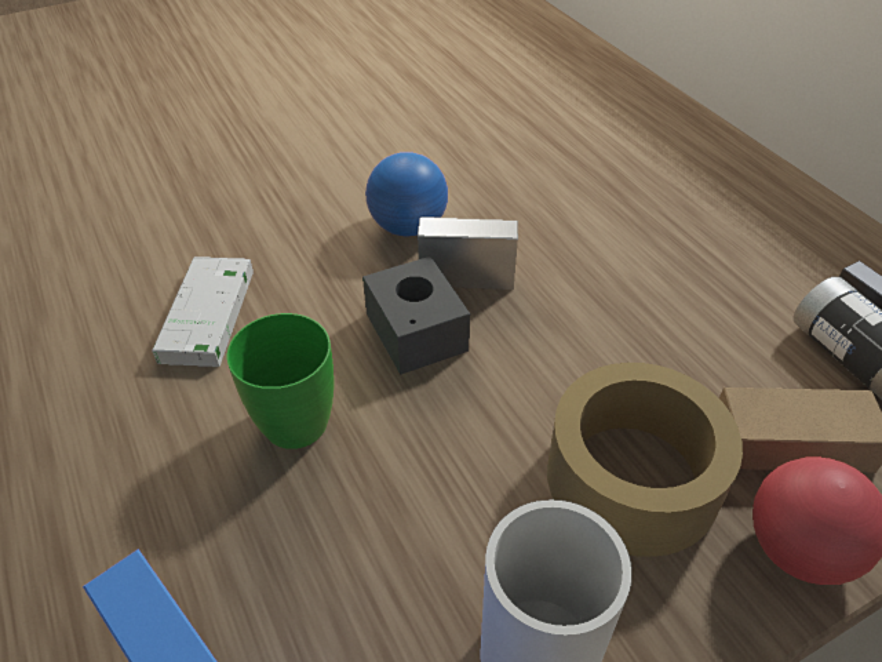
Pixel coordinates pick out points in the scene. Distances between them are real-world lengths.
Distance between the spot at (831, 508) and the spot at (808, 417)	9.3 centimetres
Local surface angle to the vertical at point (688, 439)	0 deg
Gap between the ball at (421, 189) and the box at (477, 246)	2.1 centimetres
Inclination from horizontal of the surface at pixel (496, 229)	0 deg
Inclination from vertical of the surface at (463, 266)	0 deg
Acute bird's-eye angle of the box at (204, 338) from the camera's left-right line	86 deg
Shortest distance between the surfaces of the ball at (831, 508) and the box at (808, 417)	2.1 centimetres
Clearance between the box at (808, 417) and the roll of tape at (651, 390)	0.7 centimetres
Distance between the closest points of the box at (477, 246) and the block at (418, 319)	0.6 centimetres
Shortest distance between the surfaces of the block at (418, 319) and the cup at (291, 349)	4.9 centimetres
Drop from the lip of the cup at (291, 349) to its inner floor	6.5 centimetres
